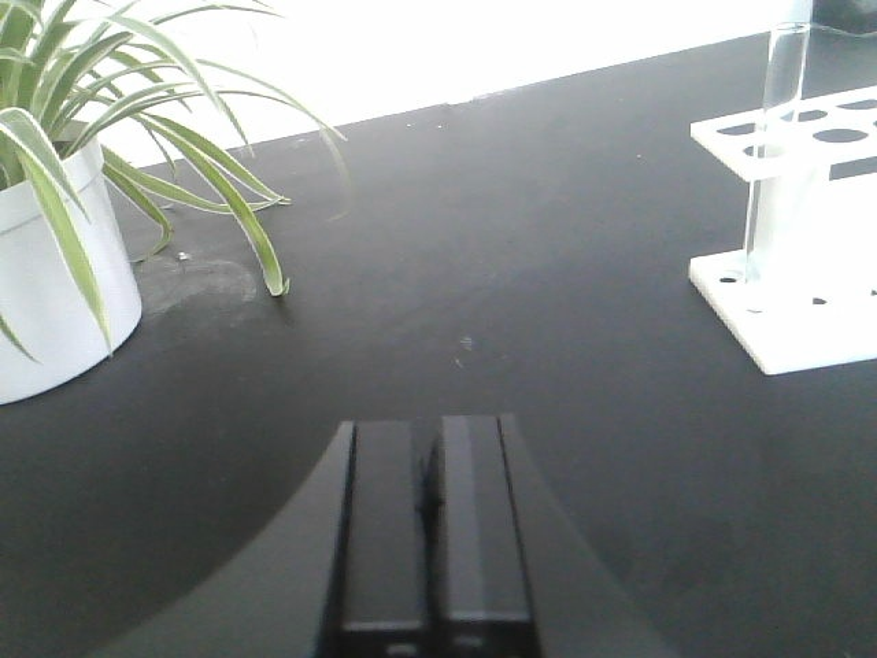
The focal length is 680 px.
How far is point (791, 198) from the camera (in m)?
0.327
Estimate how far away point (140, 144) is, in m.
0.777
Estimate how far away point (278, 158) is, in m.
0.731
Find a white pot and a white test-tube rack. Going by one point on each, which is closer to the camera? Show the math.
White pot: at (44, 307), depth ≈ 40.0 cm
White test-tube rack: at (802, 314), depth ≈ 34.8 cm
Depths: 34.8 < 40.0
Answer: white test-tube rack
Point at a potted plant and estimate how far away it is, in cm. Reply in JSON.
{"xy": [84, 74], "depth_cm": 43.0}
